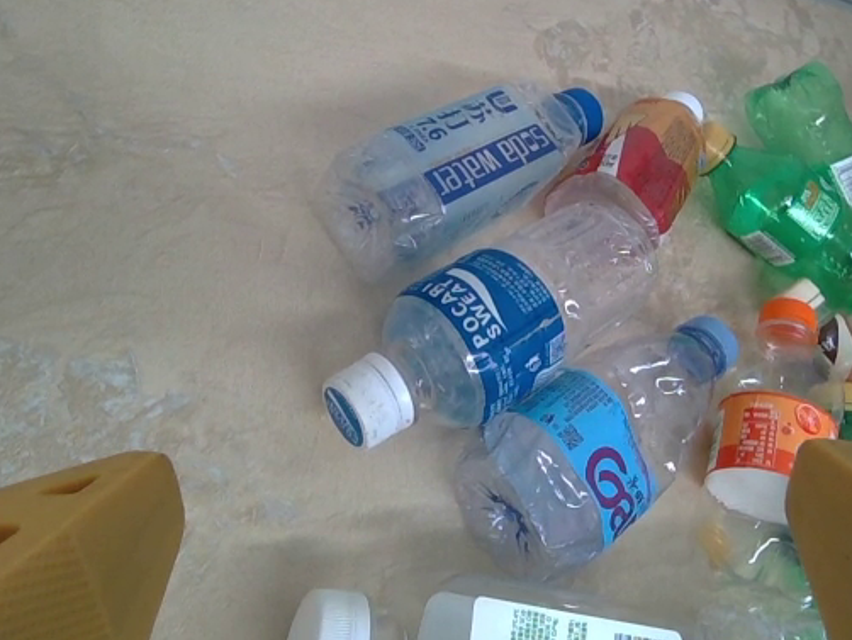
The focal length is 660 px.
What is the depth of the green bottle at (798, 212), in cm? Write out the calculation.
True size ≈ 5.6 cm
Endpoints: (762, 256), (822, 184)
Size in the image = √((822 - 762)² + (256 - 184)²) = 94 px
Depth = focal length × true size / size in the image = 660 × 5.6 / 94 = 39.3 cm
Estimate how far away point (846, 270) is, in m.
0.407
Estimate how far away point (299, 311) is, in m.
0.283
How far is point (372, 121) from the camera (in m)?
0.343
